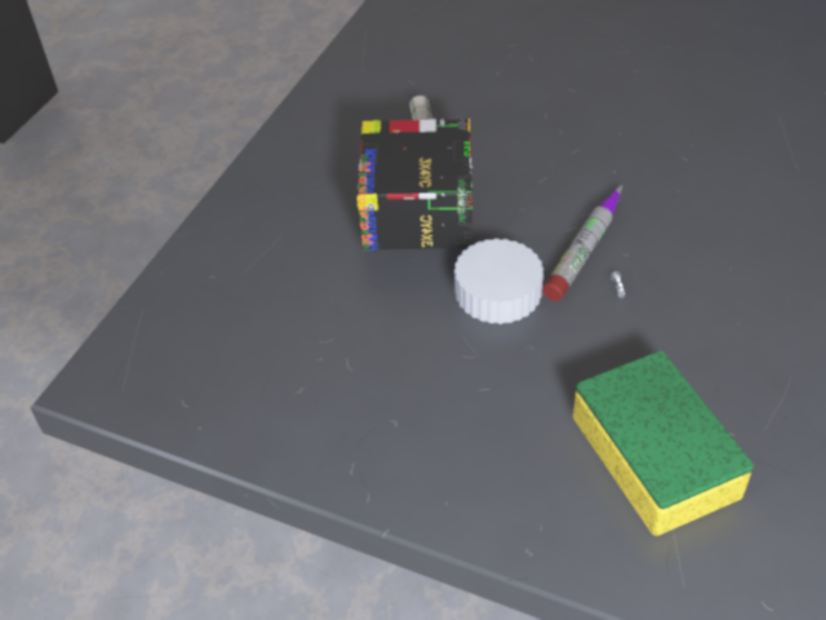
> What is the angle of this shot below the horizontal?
Approximately 48°
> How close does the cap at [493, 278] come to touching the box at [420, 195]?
Approximately 0.014 m
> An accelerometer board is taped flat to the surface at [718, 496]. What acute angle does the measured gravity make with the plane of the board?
Approximately 0°
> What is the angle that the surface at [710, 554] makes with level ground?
Approximately 0°
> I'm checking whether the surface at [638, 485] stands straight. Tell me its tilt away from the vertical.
Approximately 1°
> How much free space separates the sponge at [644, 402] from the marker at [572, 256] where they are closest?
Approximately 0.079 m
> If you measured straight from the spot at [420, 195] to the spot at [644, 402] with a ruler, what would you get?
Approximately 0.196 m
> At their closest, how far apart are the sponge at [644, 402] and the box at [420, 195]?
Approximately 0.148 m
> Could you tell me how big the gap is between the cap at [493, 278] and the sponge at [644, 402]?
Approximately 0.079 m
